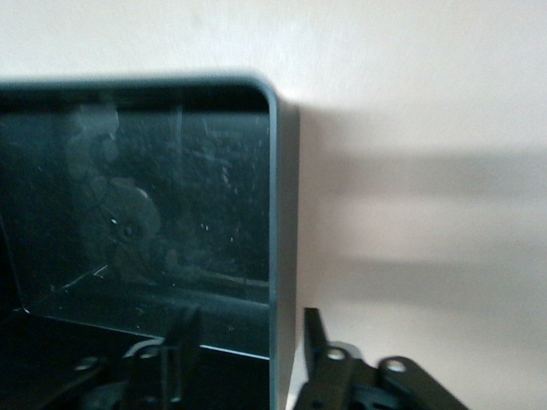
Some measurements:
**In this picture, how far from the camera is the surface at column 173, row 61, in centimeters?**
Its depth is about 24.0cm.

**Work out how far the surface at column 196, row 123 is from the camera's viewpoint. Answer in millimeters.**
I'd estimate 242mm.

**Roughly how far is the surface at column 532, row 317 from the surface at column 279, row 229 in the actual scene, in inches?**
About 8.0in.

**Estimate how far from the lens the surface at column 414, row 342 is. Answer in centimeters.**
25.2cm, roughly.

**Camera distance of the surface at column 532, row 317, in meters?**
That's 0.226m.

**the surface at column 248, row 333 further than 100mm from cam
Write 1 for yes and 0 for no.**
1

